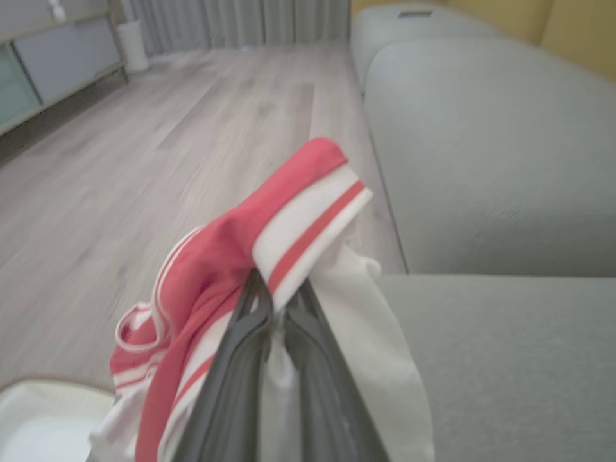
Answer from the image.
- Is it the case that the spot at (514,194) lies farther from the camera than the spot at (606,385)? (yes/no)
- yes
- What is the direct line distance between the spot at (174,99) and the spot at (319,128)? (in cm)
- Looks like 111.3 centimeters.
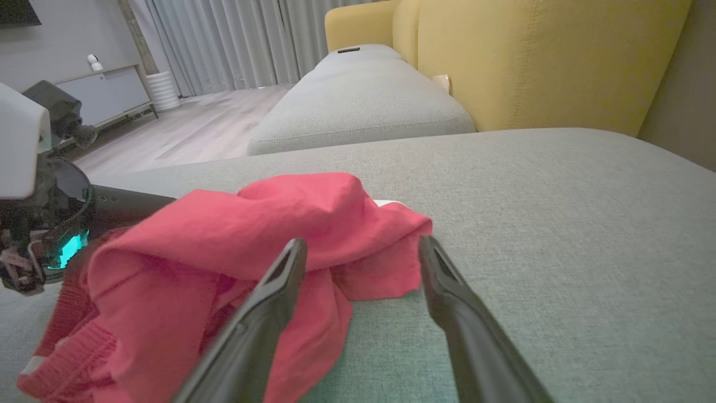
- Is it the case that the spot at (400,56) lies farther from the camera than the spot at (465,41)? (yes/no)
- yes
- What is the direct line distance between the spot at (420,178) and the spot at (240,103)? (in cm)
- Looks like 304.8 centimeters.
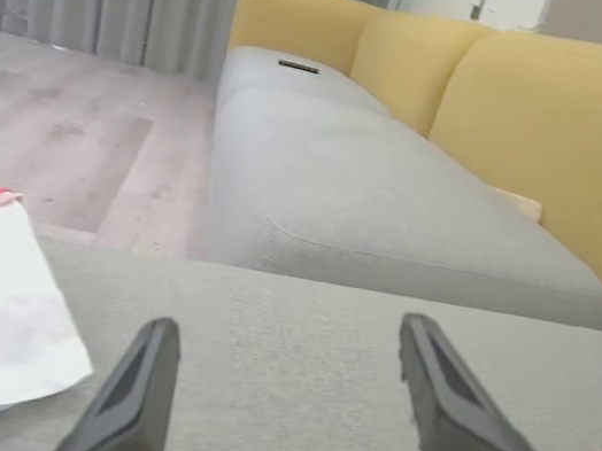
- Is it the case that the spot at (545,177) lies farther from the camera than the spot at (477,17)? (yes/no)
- no
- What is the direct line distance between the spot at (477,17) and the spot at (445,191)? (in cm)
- Looks like 167.4 centimeters.
